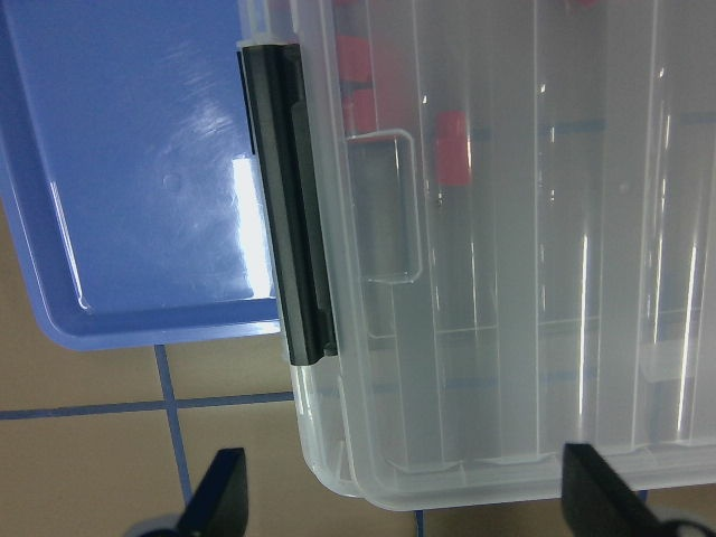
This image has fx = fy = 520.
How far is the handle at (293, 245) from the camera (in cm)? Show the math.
Physical size ≈ 17.1 cm
Opposite edges: (268, 45), (308, 363)
Size in pixels = √((308 - 268)² + (363 - 45)²) = 321 px
Depth = focal length · physical size / size in pixels = 520 · 17.1 / 321 = 27.7 cm
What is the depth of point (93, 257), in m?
0.46
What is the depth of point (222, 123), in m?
0.43
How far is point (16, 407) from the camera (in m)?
0.51
